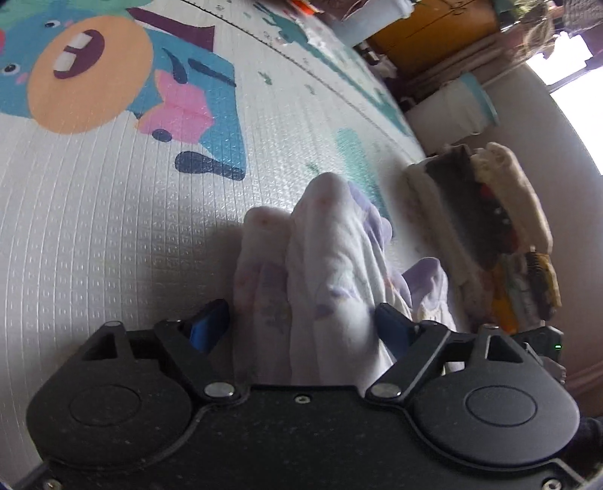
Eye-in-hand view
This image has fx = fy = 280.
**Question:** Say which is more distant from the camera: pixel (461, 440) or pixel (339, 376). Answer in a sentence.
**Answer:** Of pixel (461, 440) and pixel (339, 376), the one farther from the camera is pixel (339, 376).

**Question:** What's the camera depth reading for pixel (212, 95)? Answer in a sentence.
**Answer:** The camera is separated from pixel (212, 95) by 22 centimeters.

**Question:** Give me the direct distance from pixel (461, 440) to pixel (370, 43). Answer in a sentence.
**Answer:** Pixel (370, 43) lies at a distance from pixel (461, 440) of about 165 centimeters.

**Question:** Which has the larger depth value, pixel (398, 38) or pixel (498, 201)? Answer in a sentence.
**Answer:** In terms of distance to the camera, between pixel (398, 38) and pixel (498, 201) the larger belongs to pixel (398, 38).

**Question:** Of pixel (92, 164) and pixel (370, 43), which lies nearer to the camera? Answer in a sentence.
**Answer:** Comparing how far pixel (92, 164) and pixel (370, 43) are from the camera, the nearer is pixel (92, 164).

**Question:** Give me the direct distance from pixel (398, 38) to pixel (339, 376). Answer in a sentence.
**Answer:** A string stretched from pixel (398, 38) to pixel (339, 376) would measure 176 centimeters.

